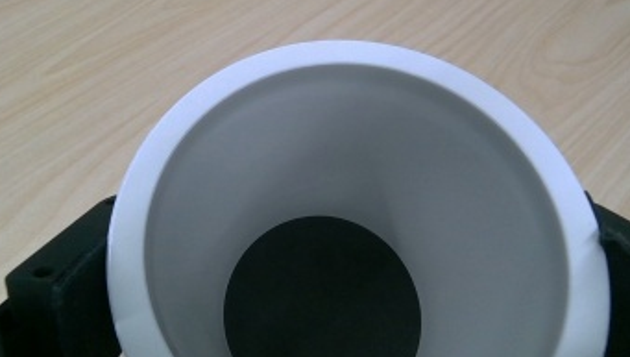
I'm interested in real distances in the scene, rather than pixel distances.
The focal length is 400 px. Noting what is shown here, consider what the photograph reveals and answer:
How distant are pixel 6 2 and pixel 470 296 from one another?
0.951ft

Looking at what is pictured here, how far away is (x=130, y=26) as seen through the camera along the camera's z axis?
0.739 ft

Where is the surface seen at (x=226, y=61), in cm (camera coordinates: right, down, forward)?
(-4.8, -6.2, 21.5)

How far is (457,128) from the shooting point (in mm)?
88

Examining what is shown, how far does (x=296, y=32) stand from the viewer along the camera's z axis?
22.7 cm

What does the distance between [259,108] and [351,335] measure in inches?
3.08

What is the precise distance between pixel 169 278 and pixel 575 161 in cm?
19.3

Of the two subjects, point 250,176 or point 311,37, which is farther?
point 311,37

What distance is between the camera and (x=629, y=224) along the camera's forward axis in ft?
0.243

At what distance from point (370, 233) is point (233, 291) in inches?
2.00

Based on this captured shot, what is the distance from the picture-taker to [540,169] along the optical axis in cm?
7.8

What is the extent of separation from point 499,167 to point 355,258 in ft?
0.214

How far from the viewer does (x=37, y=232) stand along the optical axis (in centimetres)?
16.4

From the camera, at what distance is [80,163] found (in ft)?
0.594

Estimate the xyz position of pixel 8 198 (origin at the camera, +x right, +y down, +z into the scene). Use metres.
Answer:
(-0.135, 0.009, 0.171)

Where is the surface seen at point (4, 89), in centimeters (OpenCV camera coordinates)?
(-15.9, -4.5, 20.1)

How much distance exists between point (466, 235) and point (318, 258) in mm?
56

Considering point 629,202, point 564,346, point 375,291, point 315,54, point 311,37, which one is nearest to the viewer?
point 564,346

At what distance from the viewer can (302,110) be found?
94mm

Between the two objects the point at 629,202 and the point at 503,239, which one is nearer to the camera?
the point at 503,239

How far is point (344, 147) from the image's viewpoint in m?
0.104

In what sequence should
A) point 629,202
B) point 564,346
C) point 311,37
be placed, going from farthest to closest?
point 311,37 > point 629,202 > point 564,346

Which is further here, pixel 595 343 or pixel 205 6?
pixel 205 6
